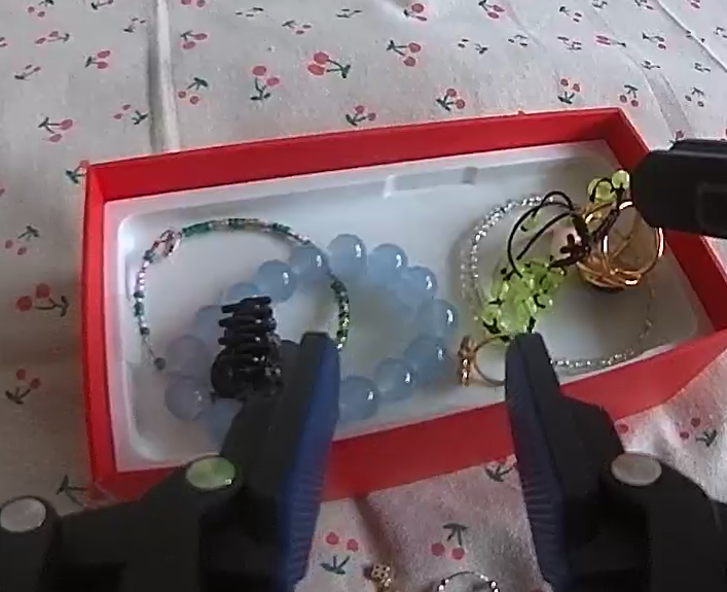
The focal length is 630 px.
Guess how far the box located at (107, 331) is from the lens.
Approximately 15.5cm.
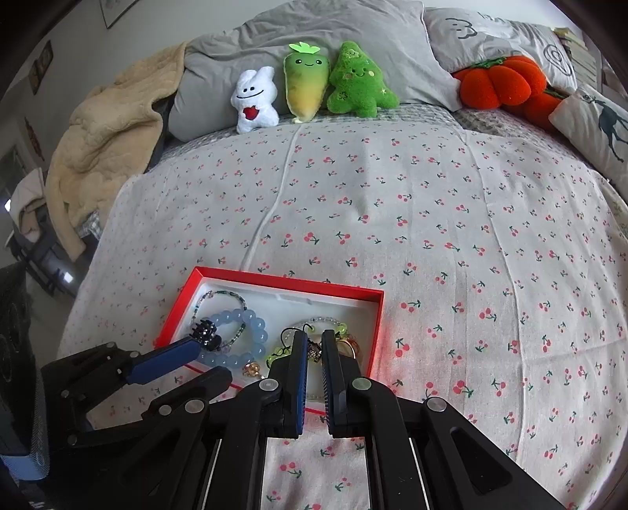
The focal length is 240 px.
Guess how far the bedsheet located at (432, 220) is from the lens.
Approximately 26.0cm.
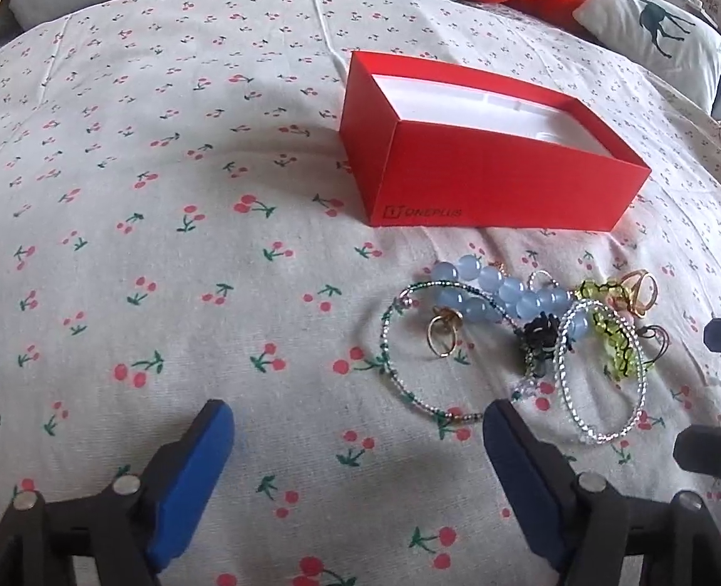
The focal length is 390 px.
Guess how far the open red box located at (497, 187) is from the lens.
Approximately 17.5cm.
